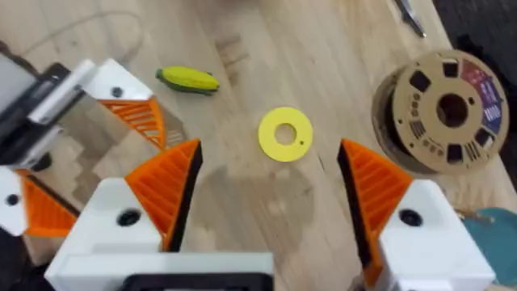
<question>To pick up the vegetable, how wide is it across? Reply in plain English.</question>
<answer>Roughly 0.035 meters.</answer>
<question>If you measured the vegetable with a tape, what would you get along its longest side? Reply in plain English.</question>
<answer>I'd guess 0.095 meters.</answer>
<question>How far away from the viewer does the cardboard spool sit? Reply in plain English.</question>
<answer>Around 0.482 meters.</answer>
